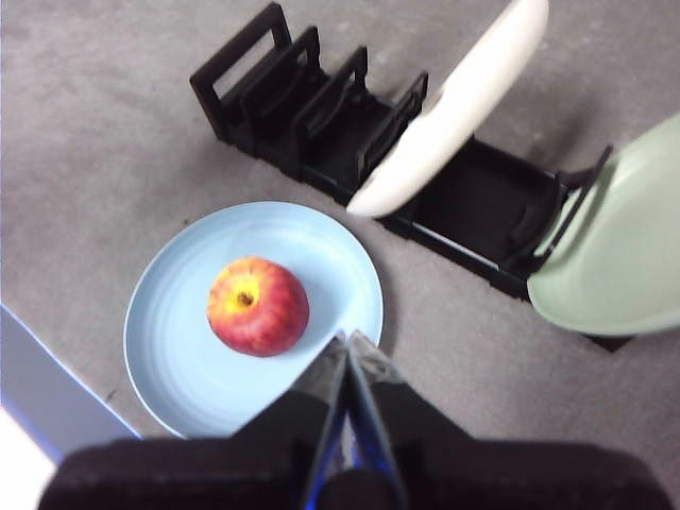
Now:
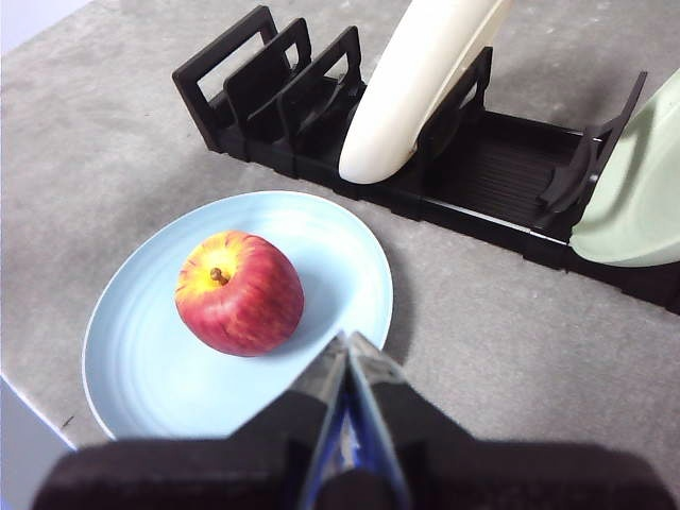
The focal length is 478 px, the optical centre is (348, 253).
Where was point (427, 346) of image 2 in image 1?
[406, 355]
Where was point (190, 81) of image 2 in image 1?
[206, 85]
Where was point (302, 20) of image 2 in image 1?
[314, 29]
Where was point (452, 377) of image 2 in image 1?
[423, 382]
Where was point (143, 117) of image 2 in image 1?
[150, 92]
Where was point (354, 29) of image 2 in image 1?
[364, 50]
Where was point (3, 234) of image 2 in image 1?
[24, 208]
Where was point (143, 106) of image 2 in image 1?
[149, 79]
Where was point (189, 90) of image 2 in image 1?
[205, 92]
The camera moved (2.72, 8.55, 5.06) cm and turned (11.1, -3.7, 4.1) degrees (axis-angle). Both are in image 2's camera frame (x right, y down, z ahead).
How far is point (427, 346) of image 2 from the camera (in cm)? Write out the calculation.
In image 1: (406, 355)
Lens distortion: small
With the camera's turn undone = (406, 355) rotated by (-11.1, 3.7, -4.1) degrees = (454, 453)
Parallax in y = 453 - 346 = 107 px
Pixels from centre = 453 - 253 = 200 px
Depth = (focal length * move down - pixels from centre * move ahead) / parallax = (478 * 8.55 - 200 * 5.06) / 107 = (4086.9 - 1012) / 107 = 3074.9 / 107 = 28.7 cm
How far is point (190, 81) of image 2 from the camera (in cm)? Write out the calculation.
In image 1: (206, 85)
Lens distortion: small
With the camera's turn undone = (206, 85) rotated by (-11.1, 3.7, -4.1) degrees = (237, 194)
Parallax in y = 194 - 81 = 113 px
Pixels from centre = 194 - 253 = -59 px
Depth = (focal length * move down - pixels from centre * move ahead) / parallax = (478 * 8.55 - (-59) * 5.06) / 113 = (4086.9 - (-298.54)) / 113 = 4385.44 / 113 = 38.8 cm
